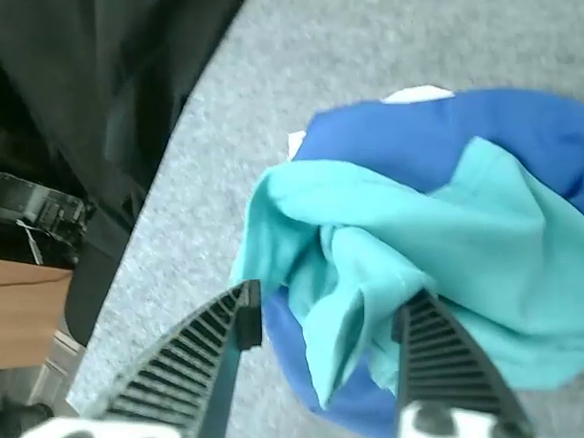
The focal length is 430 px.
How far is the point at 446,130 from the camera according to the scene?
27.3cm

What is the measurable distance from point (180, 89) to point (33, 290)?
4.220ft

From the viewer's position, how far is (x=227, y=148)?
16.11 inches

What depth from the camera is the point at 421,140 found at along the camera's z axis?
275mm

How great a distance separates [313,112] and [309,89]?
24 millimetres

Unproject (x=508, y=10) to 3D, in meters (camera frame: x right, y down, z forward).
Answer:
(0.160, -0.154, 0.323)

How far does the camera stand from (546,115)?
0.829 ft

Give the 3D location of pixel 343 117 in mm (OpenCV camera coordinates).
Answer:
(35, -70, 297)

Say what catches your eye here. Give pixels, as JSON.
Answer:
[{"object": "teal shirt", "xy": [412, 247]}]

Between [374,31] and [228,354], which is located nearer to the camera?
[228,354]

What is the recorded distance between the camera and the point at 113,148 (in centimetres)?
45.2

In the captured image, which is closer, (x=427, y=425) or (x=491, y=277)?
(x=427, y=425)

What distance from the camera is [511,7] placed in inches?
12.71

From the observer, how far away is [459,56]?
0.33 meters

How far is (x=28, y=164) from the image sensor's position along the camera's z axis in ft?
4.91

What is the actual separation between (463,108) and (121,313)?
35.0 centimetres

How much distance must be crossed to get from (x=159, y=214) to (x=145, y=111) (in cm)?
11.5

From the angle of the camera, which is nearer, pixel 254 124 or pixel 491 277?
pixel 491 277
